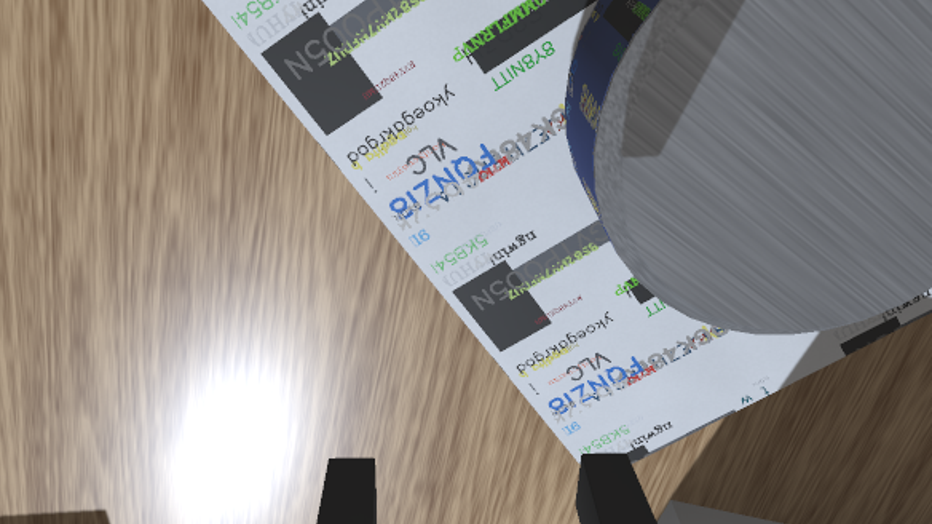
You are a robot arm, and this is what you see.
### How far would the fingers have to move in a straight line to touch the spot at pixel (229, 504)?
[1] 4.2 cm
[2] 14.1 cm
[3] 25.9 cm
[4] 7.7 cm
2

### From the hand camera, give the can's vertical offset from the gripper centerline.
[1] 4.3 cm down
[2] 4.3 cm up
2

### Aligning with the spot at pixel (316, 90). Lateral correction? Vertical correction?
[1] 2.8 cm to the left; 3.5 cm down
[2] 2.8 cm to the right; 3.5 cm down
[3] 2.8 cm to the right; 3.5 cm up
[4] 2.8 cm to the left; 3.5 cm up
4

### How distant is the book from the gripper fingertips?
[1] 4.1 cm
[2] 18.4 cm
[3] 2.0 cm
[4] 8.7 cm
4

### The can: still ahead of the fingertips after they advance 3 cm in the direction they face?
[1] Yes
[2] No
1

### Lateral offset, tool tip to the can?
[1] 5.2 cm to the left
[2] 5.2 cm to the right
2

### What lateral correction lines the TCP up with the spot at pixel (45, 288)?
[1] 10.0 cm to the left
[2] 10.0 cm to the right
1

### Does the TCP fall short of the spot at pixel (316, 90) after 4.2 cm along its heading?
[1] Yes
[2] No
1

